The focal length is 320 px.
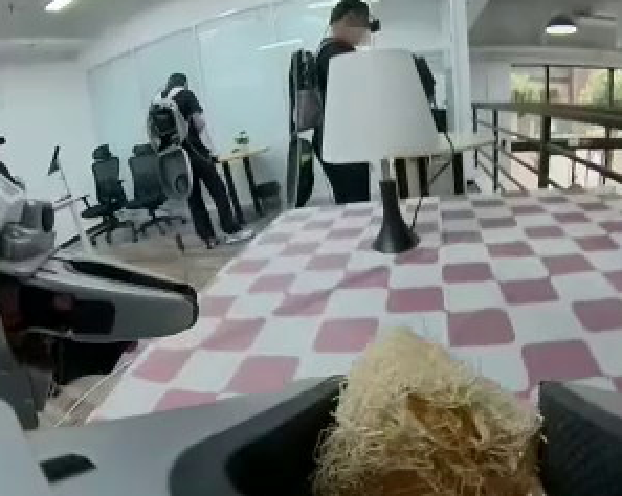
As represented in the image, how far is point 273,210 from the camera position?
4146 mm

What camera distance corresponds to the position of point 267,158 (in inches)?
163.37

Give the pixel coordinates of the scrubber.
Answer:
[426, 446]

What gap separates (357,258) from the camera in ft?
2.04

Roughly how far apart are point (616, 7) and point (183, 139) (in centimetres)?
658.1

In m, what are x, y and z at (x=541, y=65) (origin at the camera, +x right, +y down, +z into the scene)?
(4.437, -3.915, 4.768)

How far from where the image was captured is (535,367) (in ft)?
0.90

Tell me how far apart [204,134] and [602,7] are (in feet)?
20.53

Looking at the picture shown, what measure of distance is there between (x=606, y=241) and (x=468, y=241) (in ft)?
0.92

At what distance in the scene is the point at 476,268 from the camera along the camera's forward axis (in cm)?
47.6

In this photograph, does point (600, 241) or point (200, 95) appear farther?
point (200, 95)

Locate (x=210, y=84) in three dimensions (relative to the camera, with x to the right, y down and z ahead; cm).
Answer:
(-137.3, -199.5, 397.7)

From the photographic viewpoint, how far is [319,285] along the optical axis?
564 millimetres

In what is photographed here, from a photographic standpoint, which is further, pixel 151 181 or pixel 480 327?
pixel 151 181

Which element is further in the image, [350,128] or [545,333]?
[350,128]

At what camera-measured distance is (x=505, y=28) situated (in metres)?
4.39

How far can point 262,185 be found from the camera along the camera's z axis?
4182 millimetres

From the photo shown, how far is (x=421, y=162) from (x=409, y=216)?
1.74 meters
